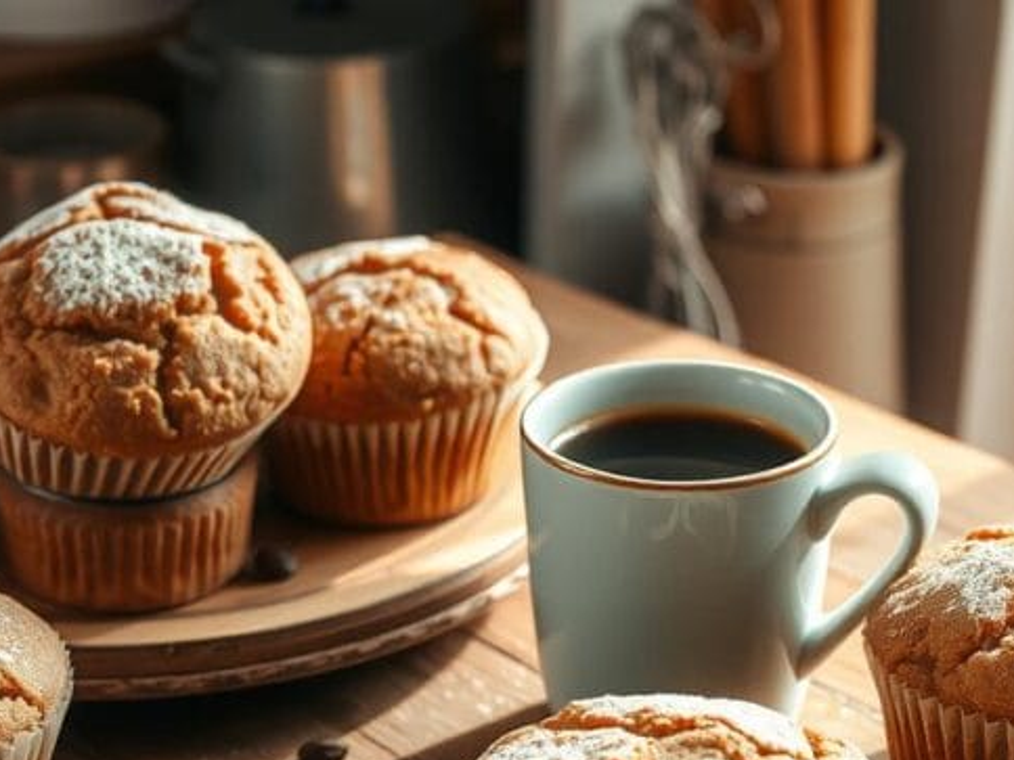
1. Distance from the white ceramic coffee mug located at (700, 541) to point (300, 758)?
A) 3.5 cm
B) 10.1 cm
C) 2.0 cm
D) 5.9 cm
B)
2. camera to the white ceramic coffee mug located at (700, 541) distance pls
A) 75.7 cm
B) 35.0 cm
A)
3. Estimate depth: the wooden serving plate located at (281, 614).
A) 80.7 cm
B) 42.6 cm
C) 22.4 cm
A)
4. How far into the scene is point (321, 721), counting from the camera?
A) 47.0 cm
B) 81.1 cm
B)
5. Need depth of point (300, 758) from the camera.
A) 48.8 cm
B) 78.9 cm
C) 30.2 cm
B)
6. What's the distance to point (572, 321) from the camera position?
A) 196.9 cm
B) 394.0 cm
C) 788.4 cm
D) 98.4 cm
D)
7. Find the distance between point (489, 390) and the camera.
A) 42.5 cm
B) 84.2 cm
B)
